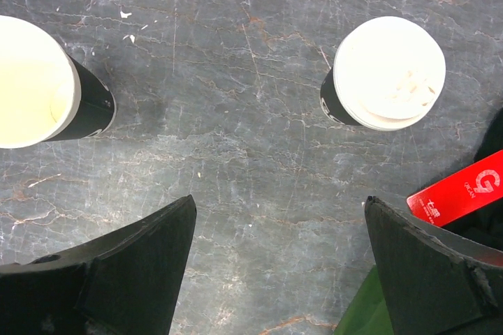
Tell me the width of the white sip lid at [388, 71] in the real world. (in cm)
8.6 centimetres
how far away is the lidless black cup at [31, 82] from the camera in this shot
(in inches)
10.2 inches
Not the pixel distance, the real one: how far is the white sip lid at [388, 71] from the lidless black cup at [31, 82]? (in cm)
30.0 centimetres
